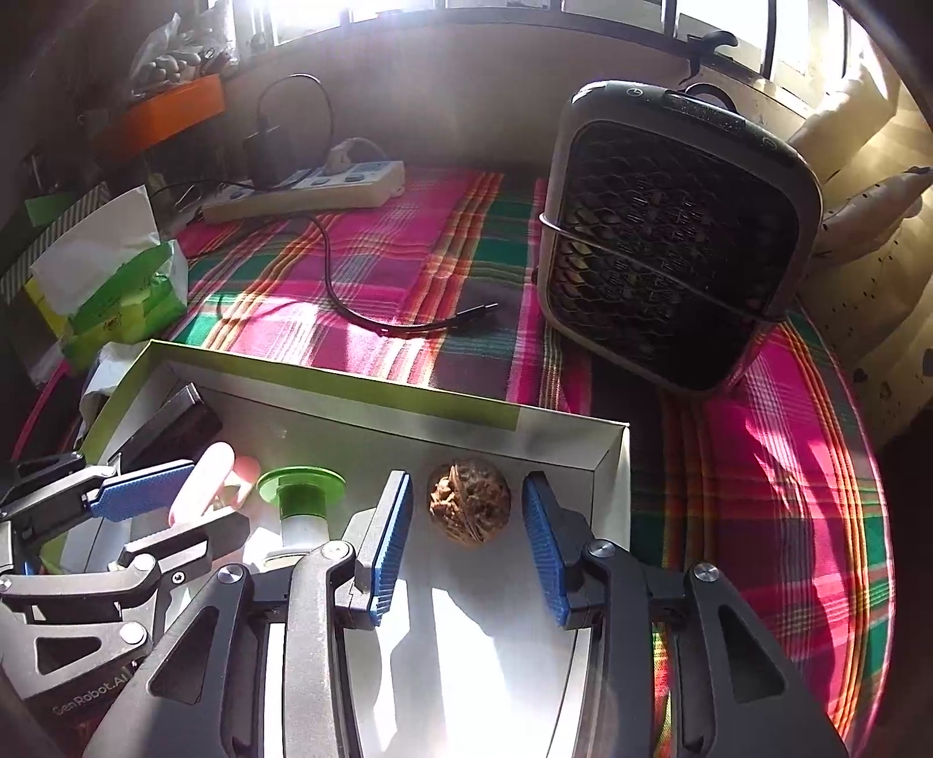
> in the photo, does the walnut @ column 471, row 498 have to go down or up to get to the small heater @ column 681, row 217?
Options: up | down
up
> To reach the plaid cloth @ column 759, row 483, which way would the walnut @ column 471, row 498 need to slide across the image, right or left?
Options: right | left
right
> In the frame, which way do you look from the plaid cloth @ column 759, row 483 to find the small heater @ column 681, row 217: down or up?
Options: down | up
up
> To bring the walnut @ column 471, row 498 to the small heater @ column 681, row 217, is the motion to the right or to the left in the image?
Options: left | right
right
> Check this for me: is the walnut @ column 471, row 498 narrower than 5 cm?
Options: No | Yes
Yes
